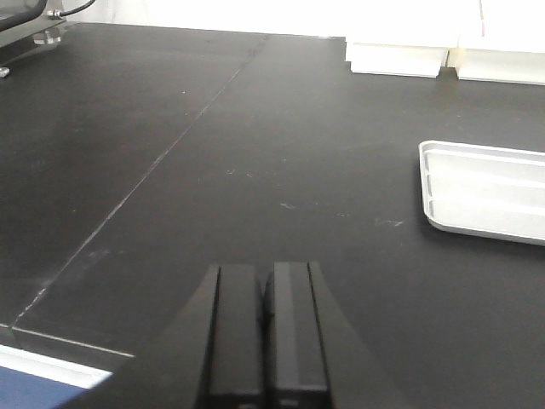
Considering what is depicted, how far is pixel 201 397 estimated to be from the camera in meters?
0.067

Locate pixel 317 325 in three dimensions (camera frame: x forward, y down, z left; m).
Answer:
(0.088, 0.029, -0.011)

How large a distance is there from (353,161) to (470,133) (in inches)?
6.22

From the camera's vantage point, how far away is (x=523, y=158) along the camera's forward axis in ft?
1.426

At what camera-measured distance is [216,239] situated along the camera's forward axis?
347 millimetres

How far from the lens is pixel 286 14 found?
2.772 feet

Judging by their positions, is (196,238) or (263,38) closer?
(196,238)

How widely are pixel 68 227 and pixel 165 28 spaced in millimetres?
663

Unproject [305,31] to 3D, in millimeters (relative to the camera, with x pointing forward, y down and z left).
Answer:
(852, -315, -85)

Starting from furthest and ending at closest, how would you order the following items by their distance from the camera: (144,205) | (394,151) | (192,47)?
(192,47) → (394,151) → (144,205)

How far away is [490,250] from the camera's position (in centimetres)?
33.1

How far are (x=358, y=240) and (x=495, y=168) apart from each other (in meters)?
0.186

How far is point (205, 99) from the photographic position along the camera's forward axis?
1.937ft

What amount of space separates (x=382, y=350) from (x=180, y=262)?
0.158m

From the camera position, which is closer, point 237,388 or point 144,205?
point 237,388

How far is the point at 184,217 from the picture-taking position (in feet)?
1.218

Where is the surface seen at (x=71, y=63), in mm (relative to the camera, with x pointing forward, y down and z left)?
(722, -211, 328)

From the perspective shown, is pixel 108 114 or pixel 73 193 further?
pixel 108 114

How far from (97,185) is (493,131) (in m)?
0.446

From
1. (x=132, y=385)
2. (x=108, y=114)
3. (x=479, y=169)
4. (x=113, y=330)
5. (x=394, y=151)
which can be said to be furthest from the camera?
(x=108, y=114)

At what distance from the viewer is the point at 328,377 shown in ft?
0.236

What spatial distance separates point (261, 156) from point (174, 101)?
19.7cm

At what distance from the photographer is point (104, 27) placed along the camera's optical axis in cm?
91.6
